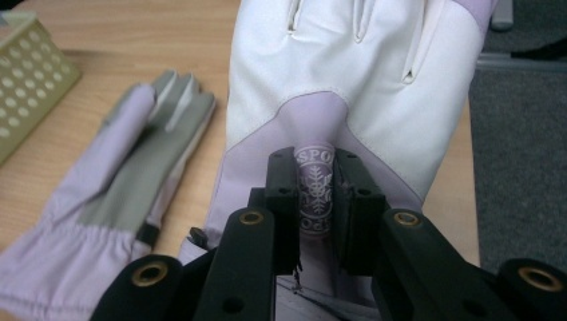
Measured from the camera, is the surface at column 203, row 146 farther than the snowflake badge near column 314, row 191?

yes

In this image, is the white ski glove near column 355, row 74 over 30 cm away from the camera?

no

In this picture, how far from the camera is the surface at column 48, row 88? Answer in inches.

about 13.9 in

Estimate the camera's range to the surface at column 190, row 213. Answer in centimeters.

about 24.3 cm

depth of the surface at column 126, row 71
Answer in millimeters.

about 379 mm

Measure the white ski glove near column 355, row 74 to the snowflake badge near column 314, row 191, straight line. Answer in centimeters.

about 6.1 cm

